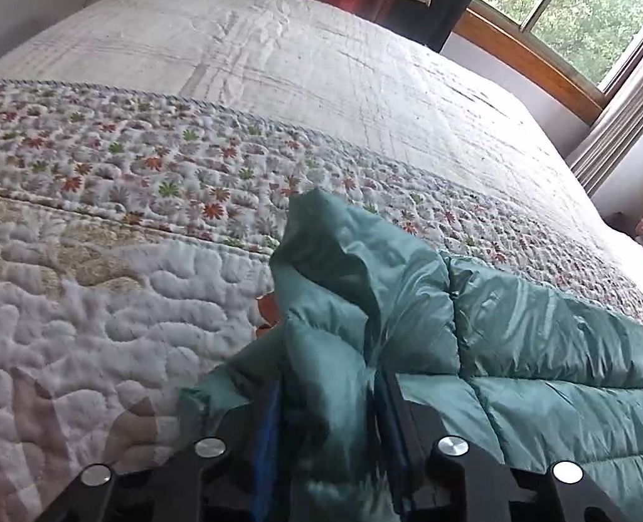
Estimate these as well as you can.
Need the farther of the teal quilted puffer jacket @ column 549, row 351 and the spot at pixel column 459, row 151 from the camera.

The spot at pixel column 459, row 151

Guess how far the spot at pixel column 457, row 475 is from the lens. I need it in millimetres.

66 mm

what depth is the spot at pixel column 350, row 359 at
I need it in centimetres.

12.4 cm

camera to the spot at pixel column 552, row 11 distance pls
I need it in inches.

53.6 in

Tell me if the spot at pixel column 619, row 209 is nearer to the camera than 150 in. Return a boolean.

True

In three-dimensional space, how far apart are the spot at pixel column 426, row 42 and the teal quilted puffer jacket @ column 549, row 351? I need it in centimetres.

145.6 cm

